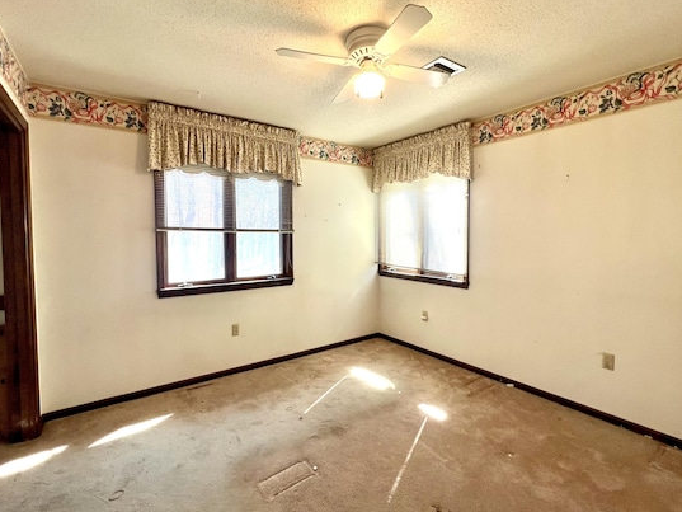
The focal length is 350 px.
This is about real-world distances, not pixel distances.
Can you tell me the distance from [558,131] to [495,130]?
1.72 ft

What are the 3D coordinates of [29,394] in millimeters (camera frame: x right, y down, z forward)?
(-2051, 909, 2299)

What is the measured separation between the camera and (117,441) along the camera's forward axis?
2.29 m

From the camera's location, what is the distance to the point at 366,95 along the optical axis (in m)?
1.87

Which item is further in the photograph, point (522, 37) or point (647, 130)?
point (647, 130)

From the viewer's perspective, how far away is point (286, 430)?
2429 mm

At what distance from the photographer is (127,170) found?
274 cm

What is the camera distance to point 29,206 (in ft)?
7.45

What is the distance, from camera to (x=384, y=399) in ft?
9.43

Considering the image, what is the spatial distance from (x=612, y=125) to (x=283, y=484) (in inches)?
122

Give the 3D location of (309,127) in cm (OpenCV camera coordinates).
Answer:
(-32, -128, 342)

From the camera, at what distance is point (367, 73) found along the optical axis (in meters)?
1.79

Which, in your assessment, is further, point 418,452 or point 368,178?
point 368,178

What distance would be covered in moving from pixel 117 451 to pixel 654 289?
3574mm

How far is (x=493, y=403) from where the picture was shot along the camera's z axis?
280 centimetres

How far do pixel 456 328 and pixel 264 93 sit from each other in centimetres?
279

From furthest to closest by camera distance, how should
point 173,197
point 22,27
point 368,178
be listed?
1. point 368,178
2. point 173,197
3. point 22,27

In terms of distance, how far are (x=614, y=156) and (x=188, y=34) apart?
280 centimetres

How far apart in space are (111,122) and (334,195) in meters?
2.18

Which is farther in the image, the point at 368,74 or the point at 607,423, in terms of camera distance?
the point at 607,423

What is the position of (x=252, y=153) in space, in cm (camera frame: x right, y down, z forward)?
(-83, -97, 323)

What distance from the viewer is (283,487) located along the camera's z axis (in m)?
1.88

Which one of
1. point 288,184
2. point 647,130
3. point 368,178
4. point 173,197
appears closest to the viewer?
point 647,130
